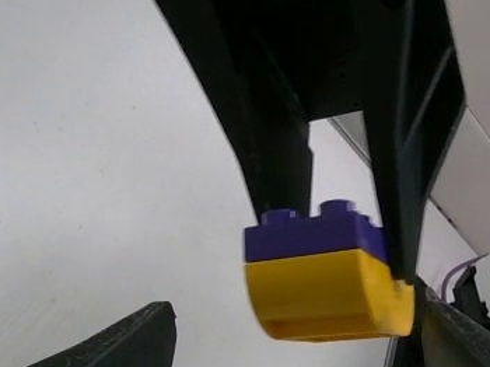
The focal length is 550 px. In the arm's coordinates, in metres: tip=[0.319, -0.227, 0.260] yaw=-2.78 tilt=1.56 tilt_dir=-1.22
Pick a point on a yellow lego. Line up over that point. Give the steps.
Yellow lego: pixel (329, 300)
Spot straight below the gripper: (294, 312)
Gap right in the picture ≈ -0.004 m
Gap up in the picture ≈ -0.007 m (measured in the arm's xy plane; from this camera angle, the point appears above the landing spot)
Picture right, in the arm's axes = (cos(yaw), sin(yaw)) = (cos(-2.78), sin(-2.78)) = (-0.935, -0.354)
Picture up, in the arm's axes = (-sin(yaw), cos(yaw)) = (0.354, -0.935)
Move = gap right × picture right + gap up × picture up = -0.004 × (-0.935, -0.354) + (-0.007) × (0.354, -0.935) = (0.001, 0.008) m
Goal = tip + move = (0.319, -0.227) + (0.001, 0.008) = (0.320, -0.219) m
Distance to move = √(0.001² + 0.008²) = 0.008 m
Already lined up (within 0.02 m)? 0.008 < 0.02, so yes
